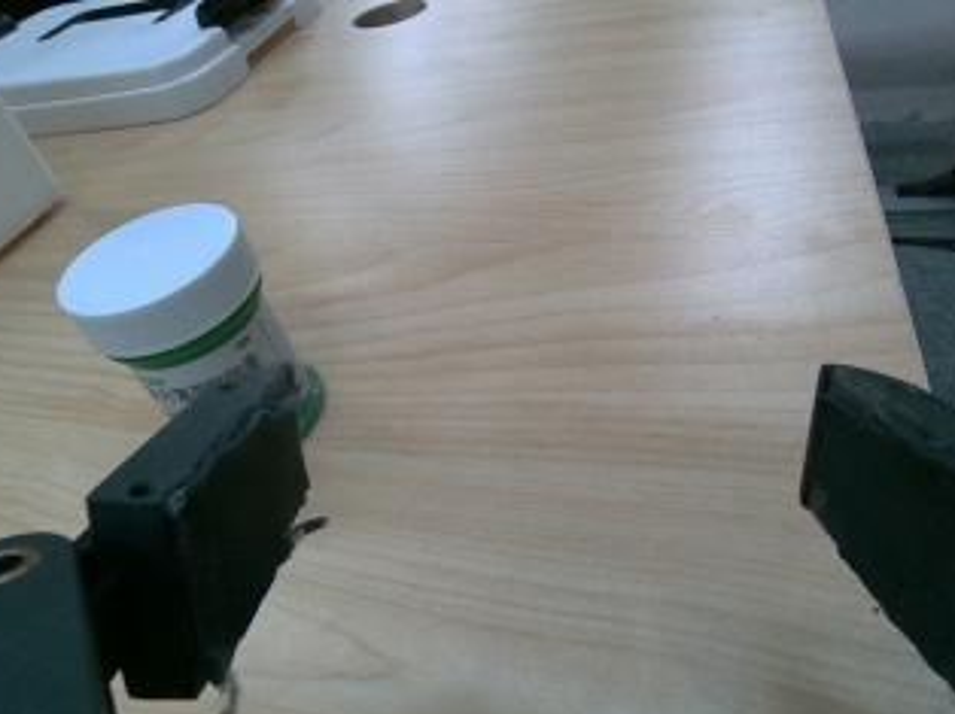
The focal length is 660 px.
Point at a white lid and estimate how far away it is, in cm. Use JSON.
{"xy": [162, 278], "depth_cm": 13.3}
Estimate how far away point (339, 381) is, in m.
0.180
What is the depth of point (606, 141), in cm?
24.8
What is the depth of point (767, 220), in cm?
19.5
